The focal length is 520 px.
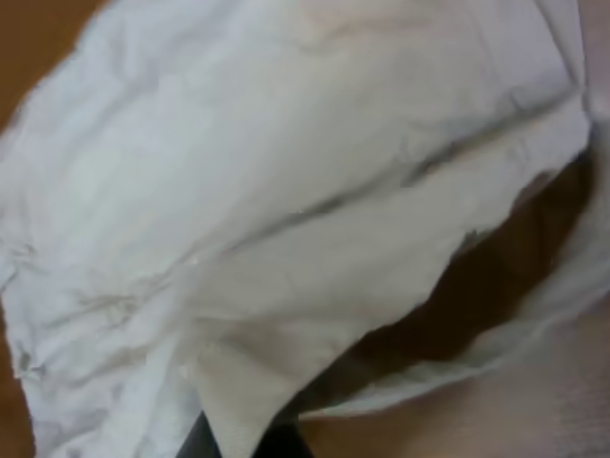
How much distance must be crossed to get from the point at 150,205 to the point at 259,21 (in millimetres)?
152

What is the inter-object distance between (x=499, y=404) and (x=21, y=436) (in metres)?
0.470

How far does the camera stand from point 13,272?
1.504ft

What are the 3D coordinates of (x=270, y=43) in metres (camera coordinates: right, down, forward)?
(-0.023, -0.122, 0.343)

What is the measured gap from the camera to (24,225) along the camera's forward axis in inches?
18.00

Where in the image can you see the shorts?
[264, 197]

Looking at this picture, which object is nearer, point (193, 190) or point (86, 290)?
point (193, 190)

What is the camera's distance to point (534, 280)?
27.1 cm

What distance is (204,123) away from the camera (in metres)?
0.367

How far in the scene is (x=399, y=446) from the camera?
305mm

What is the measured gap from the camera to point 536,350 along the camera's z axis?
27.1 centimetres

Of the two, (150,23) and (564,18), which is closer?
(564,18)

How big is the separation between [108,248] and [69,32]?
0.698 ft

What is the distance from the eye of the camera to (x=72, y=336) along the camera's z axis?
15.86 inches

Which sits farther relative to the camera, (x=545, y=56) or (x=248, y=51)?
(x=248, y=51)

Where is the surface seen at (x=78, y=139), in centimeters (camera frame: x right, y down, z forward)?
(-19.2, -7.7, 42.0)

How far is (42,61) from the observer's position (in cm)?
46.9

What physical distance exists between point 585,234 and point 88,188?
0.346 m
